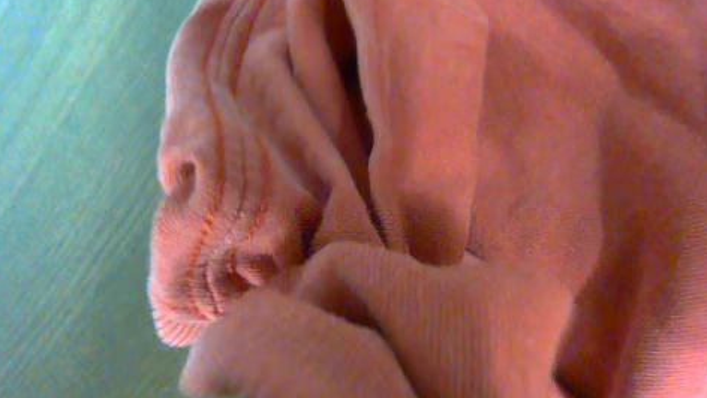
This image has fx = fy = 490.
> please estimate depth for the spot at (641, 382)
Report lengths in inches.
Approximately 4.5 inches.
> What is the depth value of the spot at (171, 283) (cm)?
About 12.9 centimeters from the camera.
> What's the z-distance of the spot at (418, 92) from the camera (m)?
Estimated at 0.113 meters.
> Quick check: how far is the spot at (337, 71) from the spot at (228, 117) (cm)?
Around 3.0 centimeters, point to point.
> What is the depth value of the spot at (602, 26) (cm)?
Roughly 13.6 centimeters.
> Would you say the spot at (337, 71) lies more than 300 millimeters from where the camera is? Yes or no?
No
